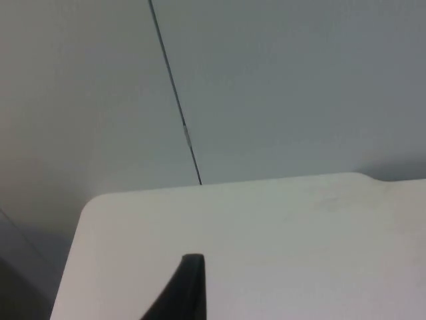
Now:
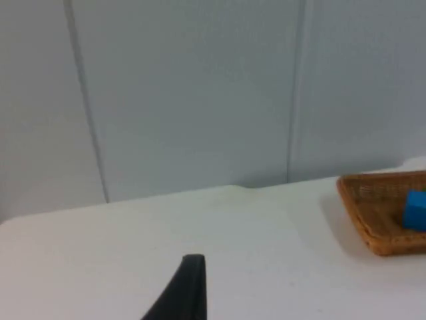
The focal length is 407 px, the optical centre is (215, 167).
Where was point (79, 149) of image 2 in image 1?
[172, 134]
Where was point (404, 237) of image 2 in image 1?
out of view
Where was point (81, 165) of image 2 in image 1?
[174, 149]
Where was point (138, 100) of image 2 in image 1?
[247, 81]
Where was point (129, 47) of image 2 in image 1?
[240, 14]
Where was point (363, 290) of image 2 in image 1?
out of view
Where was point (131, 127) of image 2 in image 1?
[235, 112]
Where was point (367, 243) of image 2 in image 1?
out of view
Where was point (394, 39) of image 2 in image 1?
out of view
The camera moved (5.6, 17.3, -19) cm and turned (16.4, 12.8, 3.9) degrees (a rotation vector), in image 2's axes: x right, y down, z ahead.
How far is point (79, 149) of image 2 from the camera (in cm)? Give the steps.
In image 1: (172, 134)
Lens distortion: small
With the camera's turn undone = (172, 134) rotated by (-16.4, -12.8, -3.9) degrees = (76, 260)
Parallax in y = 260 - 149 = 111 px
Pixels from centre = 260 - 167 = 93 px
Depth = (focal length * move down - pixels from centre * move ahead) / parallax = (407 * 17.3 - 93 * (-19)) / 111 = (7041.1 - (-1767)) / 111 = 8808.1 / 111 = 79.4 cm
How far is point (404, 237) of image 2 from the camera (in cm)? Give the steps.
In image 1: out of view, so can't triangulate
Estimated depth: about 64.5 cm
